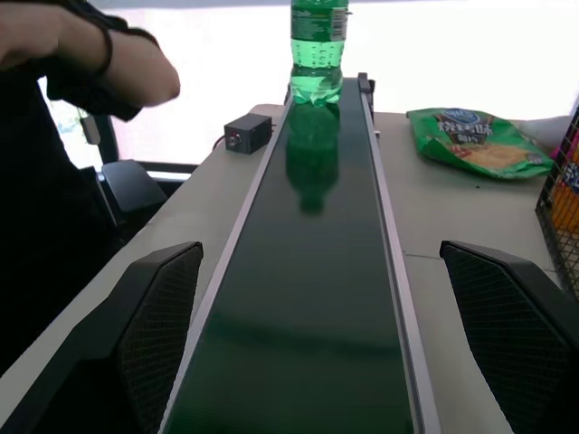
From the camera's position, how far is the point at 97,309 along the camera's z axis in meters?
0.065

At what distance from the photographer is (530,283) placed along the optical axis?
6.9cm

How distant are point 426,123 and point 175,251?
473mm

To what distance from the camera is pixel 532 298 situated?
0.214ft

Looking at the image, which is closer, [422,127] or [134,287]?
[134,287]

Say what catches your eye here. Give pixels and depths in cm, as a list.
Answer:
- bottle [318,46]: 37.0 cm

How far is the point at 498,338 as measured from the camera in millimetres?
75

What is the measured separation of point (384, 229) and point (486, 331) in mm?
125

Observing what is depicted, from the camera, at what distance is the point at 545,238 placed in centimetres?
31.3

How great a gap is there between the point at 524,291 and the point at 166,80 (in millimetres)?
483

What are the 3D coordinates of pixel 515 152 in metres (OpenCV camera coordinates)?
(0.266, -0.079, 0.418)

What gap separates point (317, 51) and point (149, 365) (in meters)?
0.373

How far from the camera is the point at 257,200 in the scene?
0.754 ft

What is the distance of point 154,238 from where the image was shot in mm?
318

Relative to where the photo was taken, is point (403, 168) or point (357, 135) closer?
point (357, 135)

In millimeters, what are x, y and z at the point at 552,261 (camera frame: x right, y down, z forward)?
(215, 35, 289)

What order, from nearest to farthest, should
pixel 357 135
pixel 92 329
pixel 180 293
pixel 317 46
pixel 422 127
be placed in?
pixel 92 329
pixel 180 293
pixel 357 135
pixel 317 46
pixel 422 127

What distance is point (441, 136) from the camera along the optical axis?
18.13 inches
